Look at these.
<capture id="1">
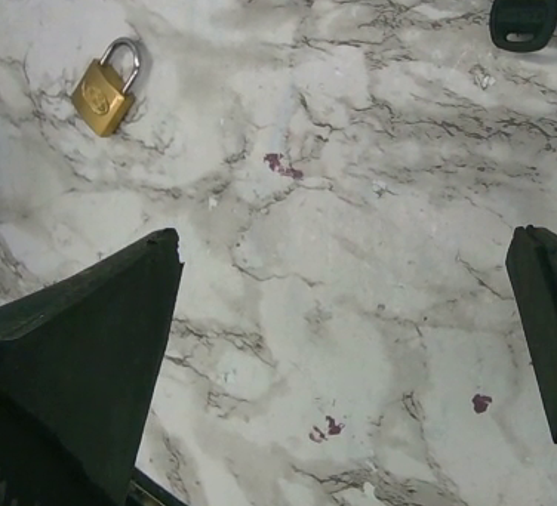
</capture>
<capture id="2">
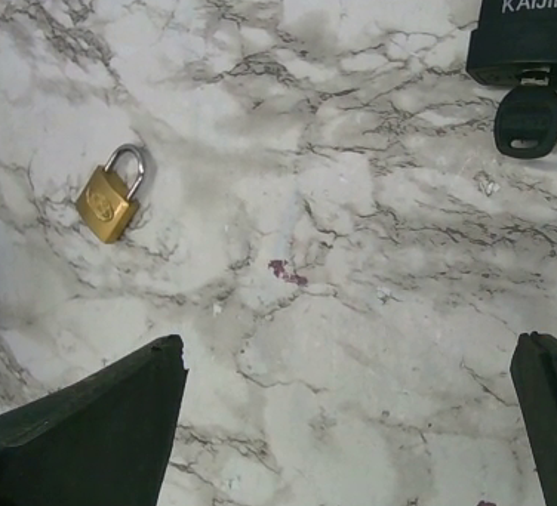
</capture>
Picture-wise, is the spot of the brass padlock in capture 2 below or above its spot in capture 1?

Below

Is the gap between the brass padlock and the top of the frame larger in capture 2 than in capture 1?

Yes

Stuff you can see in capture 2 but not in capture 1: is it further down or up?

Up

